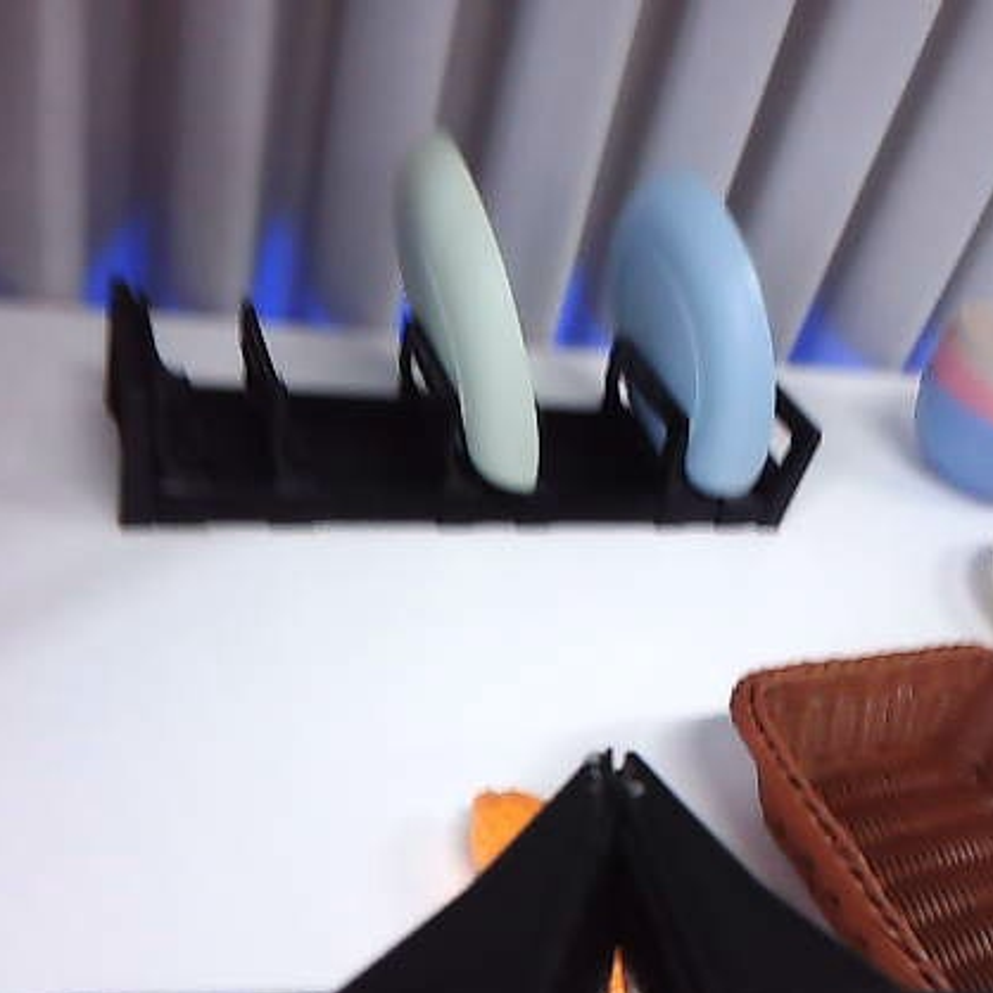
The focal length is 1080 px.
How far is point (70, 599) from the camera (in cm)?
48.9
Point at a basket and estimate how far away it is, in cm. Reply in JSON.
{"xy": [968, 832], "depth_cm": 51.0}
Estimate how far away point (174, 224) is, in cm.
68.1
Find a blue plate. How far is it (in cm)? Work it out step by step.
Pixel: (682, 286)
Edge pixels: (646, 183), (747, 487)
Apparent size = sqrt((747 - 646)^2 + (487 - 183)^2) = 320 px
Physical size ≈ 18.5 cm
Depth = focal length * physical size / apparent size = 1080 * 18.5 / 320 = 62.4 cm
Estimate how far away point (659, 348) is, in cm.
65.3
